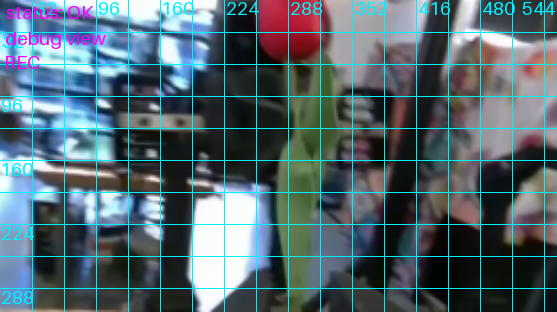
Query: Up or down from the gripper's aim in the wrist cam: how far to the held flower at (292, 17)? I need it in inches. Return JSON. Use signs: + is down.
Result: {"down_in": -3.0}
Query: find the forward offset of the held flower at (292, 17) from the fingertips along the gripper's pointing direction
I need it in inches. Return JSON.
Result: {"result_in": 4.3}
